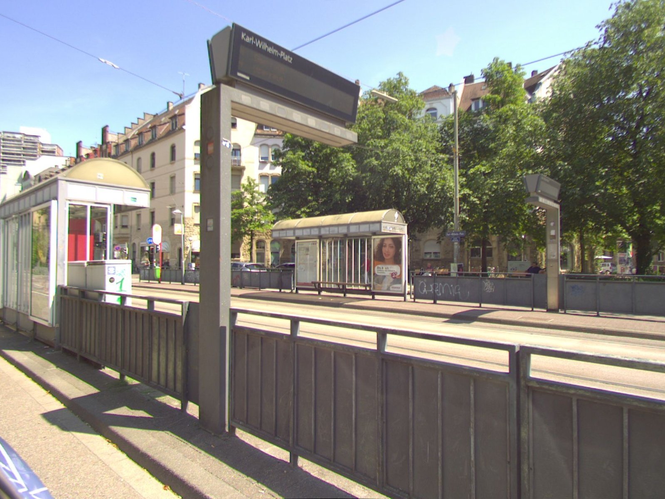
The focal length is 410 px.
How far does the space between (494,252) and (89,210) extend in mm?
38178

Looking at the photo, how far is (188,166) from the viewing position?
145 ft

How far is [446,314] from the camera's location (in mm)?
10377

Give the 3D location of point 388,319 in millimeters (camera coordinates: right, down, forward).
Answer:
(1432, 1737, 10559)

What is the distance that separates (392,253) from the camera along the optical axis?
44.9 ft

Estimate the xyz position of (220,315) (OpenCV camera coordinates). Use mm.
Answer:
(-3105, 1765, 11458)

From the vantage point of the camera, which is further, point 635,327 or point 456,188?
point 456,188

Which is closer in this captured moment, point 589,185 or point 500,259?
point 589,185

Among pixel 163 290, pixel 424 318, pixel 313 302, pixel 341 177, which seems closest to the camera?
pixel 424 318

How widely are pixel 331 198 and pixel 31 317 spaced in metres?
22.8

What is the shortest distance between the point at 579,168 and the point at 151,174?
45.7 metres

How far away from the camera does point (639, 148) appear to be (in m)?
16.8

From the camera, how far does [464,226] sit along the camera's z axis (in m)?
25.7

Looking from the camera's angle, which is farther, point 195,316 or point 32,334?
point 195,316

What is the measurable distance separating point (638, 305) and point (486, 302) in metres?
3.44

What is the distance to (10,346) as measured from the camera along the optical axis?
6.82m

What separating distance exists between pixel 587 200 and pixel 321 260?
12513 millimetres

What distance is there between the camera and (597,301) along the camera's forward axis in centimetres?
987

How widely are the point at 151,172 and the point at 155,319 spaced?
43887mm

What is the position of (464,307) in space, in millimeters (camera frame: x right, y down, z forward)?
(3725, 1597, 11744)

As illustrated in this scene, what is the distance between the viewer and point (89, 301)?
521 cm

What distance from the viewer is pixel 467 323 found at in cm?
978

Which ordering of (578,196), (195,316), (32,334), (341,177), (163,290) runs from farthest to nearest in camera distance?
(341,177) → (163,290) → (578,196) → (195,316) → (32,334)
